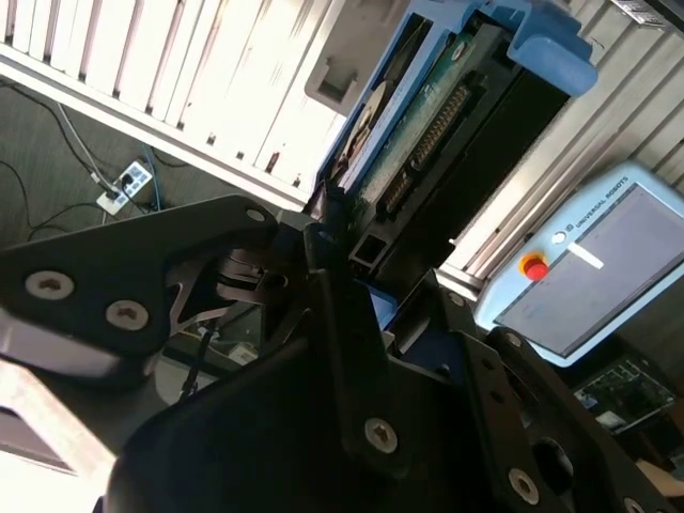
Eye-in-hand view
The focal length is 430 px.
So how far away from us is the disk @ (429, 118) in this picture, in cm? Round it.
11 centimetres
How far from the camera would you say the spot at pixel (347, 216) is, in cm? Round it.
14 centimetres
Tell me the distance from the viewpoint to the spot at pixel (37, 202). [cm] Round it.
150 centimetres
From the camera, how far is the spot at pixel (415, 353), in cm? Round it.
12 centimetres
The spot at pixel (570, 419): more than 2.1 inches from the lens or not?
Yes
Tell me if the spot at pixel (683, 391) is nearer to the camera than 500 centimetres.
Yes
